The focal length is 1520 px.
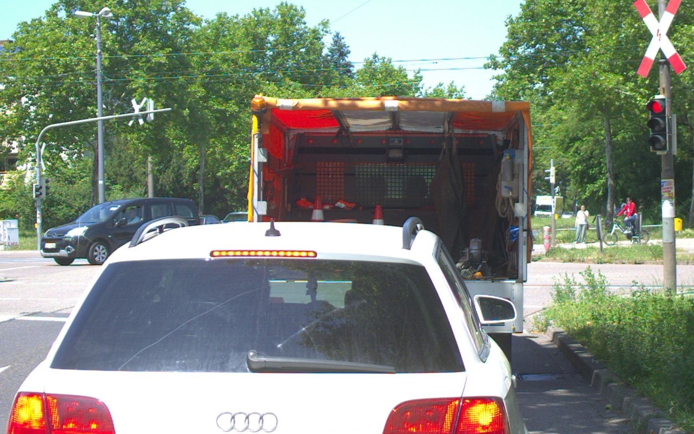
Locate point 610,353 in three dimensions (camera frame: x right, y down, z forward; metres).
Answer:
(2.45, 1.27, 14.14)

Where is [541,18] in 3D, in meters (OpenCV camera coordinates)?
(8.74, -8.87, 68.48)

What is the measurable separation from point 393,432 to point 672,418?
6.00 metres

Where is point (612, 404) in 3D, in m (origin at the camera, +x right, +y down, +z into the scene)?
(2.07, 1.45, 11.84)

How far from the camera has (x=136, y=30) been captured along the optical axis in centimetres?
7831

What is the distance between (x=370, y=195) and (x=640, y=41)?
49.8 meters

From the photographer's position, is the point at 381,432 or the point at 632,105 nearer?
the point at 381,432

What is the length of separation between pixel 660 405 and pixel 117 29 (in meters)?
67.6

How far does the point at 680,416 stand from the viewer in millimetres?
10029

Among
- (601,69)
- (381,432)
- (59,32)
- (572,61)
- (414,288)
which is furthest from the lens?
(59,32)

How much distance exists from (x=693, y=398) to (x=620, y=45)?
55.2 meters

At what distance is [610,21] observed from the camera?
2417 inches

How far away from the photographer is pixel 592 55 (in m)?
61.4

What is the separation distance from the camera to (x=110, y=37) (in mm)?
72405

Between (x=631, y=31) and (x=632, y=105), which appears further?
(x=632, y=105)

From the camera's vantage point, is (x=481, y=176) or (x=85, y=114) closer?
(x=481, y=176)

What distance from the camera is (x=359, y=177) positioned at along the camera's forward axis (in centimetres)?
1510

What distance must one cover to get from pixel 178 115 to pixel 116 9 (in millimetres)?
9202

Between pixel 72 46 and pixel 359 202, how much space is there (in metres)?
60.7

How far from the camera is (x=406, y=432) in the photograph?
4.34 m

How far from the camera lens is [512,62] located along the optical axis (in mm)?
70177

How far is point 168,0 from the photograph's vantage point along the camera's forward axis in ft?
249

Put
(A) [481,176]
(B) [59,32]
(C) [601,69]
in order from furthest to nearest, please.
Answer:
(B) [59,32]
(C) [601,69]
(A) [481,176]
